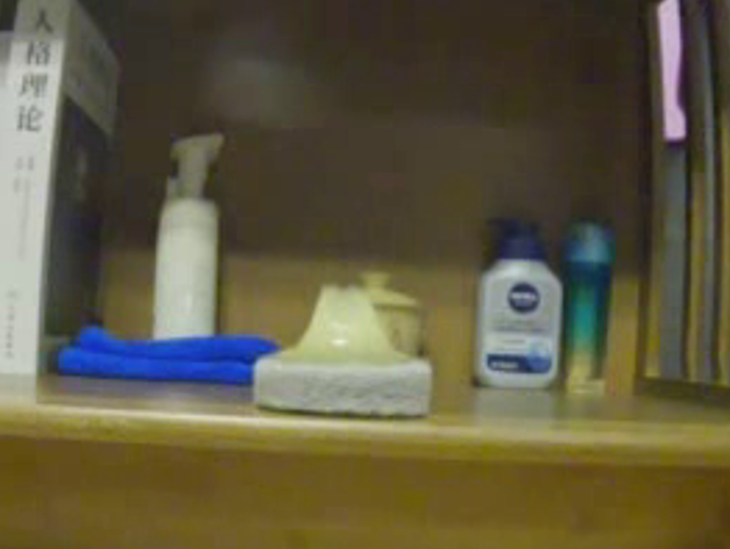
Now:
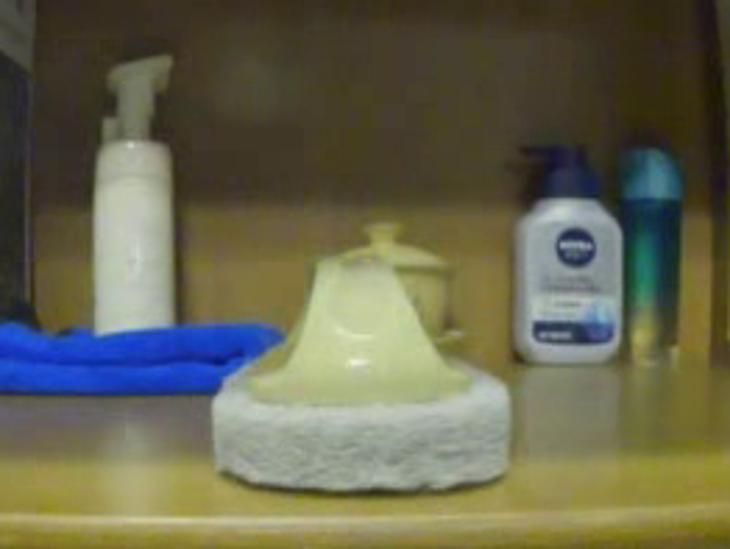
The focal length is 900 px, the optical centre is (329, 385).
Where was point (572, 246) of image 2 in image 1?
[521, 297]
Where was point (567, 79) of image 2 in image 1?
[528, 164]
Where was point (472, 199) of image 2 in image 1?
[448, 260]
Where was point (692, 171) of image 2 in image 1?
[623, 242]
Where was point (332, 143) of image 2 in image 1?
[342, 209]
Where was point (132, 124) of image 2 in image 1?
[189, 185]
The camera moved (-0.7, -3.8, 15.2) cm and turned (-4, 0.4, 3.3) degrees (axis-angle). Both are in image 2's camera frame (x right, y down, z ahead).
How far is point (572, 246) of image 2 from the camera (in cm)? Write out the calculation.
Match in image 1: (521, 297)
Lens distortion: too large to triangulate
Depth by eye ≈ 47.4 cm
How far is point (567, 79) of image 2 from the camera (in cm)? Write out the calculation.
Match in image 1: (528, 164)
Lens distortion: too large to triangulate
Depth by eye ≈ 50.0 cm
